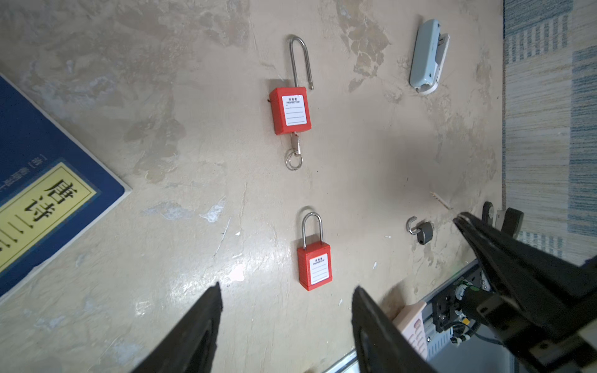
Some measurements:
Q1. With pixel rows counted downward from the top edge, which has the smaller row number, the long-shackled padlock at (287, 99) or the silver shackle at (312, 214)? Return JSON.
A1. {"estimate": "the long-shackled padlock"}

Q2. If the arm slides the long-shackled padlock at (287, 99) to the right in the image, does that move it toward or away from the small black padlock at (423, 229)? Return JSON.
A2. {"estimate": "toward"}

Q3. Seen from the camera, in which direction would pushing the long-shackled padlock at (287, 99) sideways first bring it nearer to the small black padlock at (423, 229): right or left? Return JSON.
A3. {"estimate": "right"}

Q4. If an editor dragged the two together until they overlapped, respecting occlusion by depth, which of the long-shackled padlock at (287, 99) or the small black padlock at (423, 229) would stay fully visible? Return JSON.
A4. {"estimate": "the long-shackled padlock"}

